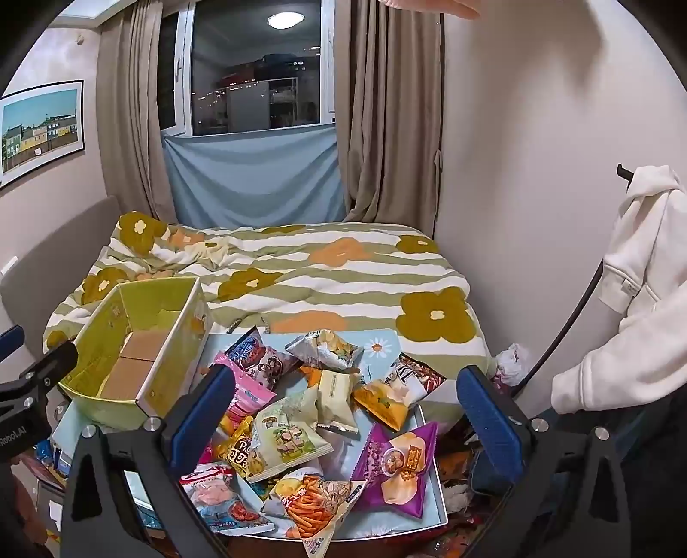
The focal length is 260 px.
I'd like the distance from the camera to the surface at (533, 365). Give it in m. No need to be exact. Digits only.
0.71
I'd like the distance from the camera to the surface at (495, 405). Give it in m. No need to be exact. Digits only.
0.08
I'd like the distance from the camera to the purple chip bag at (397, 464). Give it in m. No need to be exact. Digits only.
0.24
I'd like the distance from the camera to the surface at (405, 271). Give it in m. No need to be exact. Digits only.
1.05
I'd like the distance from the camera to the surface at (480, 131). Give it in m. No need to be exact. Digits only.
0.89
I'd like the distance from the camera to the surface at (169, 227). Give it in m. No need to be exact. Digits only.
1.16
